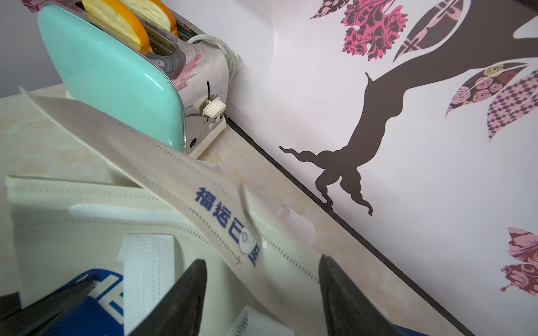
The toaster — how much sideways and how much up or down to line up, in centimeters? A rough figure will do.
Move 14 cm to the left and 5 cm up to align with the toaster.

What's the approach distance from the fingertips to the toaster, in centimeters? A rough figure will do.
Roughly 21 cm.

